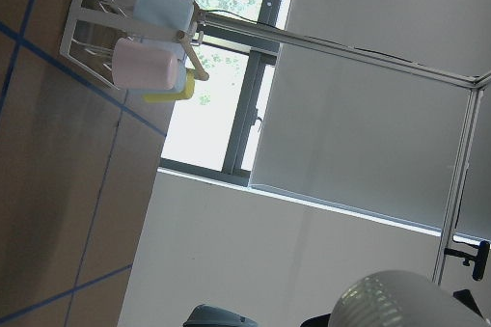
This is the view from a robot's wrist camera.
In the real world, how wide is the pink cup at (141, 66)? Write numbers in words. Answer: sixty-three millimetres
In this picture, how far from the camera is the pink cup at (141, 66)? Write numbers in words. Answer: six hundred sixty-nine millimetres
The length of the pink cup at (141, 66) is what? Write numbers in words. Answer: ninety-two millimetres
